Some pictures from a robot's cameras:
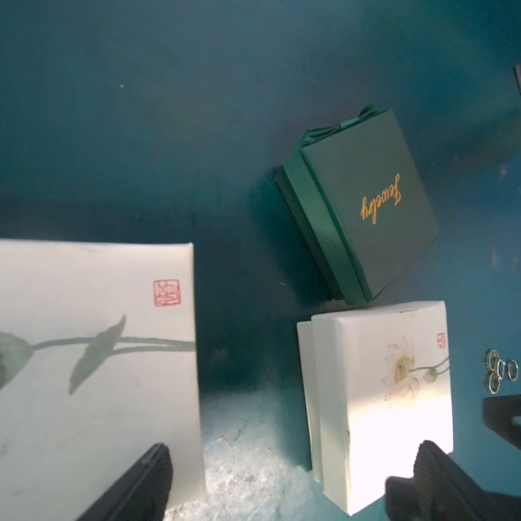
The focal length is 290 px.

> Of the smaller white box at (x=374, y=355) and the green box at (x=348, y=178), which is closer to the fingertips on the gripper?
the smaller white box
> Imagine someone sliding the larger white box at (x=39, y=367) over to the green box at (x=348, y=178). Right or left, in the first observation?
right
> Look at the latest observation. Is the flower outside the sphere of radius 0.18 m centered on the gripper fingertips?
no
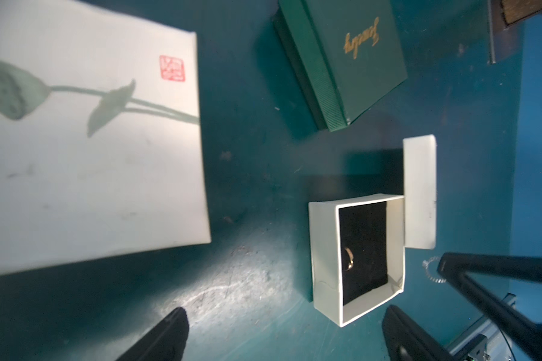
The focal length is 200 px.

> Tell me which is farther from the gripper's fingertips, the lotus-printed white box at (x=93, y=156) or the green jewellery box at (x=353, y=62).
the green jewellery box
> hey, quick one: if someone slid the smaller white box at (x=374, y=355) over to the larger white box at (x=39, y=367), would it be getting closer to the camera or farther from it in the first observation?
closer
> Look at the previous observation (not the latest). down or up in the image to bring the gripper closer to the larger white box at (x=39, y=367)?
up
